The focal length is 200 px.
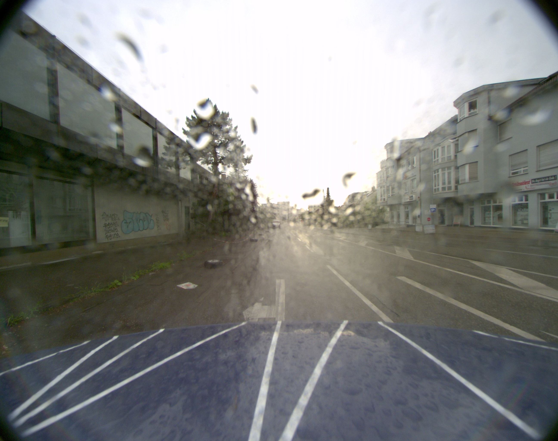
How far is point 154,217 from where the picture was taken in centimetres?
1291

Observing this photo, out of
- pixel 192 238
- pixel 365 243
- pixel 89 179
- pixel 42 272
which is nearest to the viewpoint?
pixel 42 272

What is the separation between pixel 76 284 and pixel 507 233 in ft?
80.1

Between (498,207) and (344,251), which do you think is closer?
(344,251)

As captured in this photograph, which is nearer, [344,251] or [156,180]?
[344,251]

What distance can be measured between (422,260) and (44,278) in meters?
12.3

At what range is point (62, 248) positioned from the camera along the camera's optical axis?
7422 millimetres

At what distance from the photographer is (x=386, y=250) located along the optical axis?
33.7 ft

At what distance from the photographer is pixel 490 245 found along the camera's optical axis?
10.7m

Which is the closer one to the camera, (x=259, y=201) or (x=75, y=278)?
(x=75, y=278)

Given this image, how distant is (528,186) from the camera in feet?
45.5

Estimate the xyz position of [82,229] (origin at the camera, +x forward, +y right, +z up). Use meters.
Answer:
(9.87, -9.95, -0.36)

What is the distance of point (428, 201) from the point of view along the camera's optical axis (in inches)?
868

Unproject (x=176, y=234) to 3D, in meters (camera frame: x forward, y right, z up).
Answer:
(15.64, -8.25, -0.94)

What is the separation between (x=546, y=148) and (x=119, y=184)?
26.2m

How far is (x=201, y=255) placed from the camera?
10.0 meters

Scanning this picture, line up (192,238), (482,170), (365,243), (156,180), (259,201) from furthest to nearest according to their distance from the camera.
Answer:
(259,201)
(482,170)
(192,238)
(365,243)
(156,180)

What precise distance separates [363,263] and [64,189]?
44.8 ft

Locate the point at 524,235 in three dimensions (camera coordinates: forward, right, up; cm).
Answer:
(1311, 1636, -88)

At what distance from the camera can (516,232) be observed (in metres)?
14.7

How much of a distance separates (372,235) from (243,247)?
44.9 ft

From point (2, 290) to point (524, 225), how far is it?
2692cm

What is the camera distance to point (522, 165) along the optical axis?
1447 centimetres
